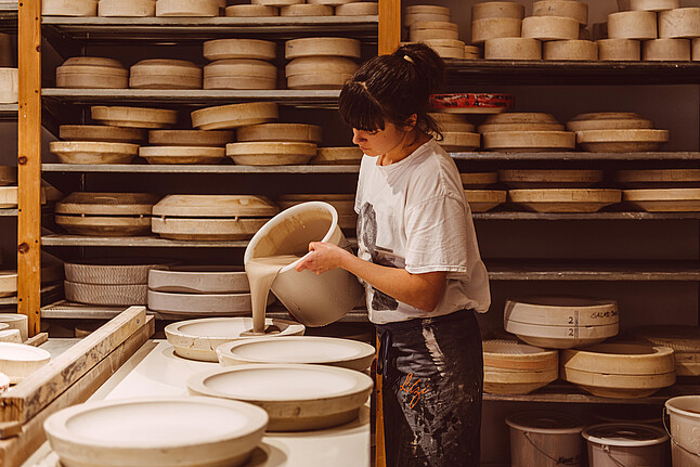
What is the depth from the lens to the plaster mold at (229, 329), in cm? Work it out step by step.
Edge pixels: (166, 339), (305, 330)
Real span parallel to the image plane ≈ 37.4 cm
Span in the image = √((305 - 166)² + (339 - 330)²) = 139 px
Focal length ≈ 770 px
Depth = focal length · real span / span in the image = 770 · 37.4 / 139 = 207.2 cm
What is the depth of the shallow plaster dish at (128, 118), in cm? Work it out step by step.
Edge pixels: (90, 114), (177, 120)
Real span parallel to the image plane ≈ 35.1 cm
Span in the image = √((177 - 90)² + (120 - 114)²) = 87 px
Depth = focal length · real span / span in the image = 770 · 35.1 / 87 = 310.7 cm
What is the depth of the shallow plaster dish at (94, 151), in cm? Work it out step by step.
Edge pixels: (49, 151), (138, 153)
Real span parallel to the image plane ≈ 35.3 cm
Span in the image = √((138 - 49)² + (153 - 151)²) = 89 px
Depth = focal length · real span / span in the image = 770 · 35.3 / 89 = 305.4 cm
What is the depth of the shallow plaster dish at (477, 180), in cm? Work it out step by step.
Edge pixels: (461, 181), (497, 179)
Real span parallel to the image plane ≈ 14.5 cm
Span in the image = √((497 - 461)² + (181 - 179)²) = 36 px
Depth = focal length · real span / span in the image = 770 · 14.5 / 36 = 310.1 cm
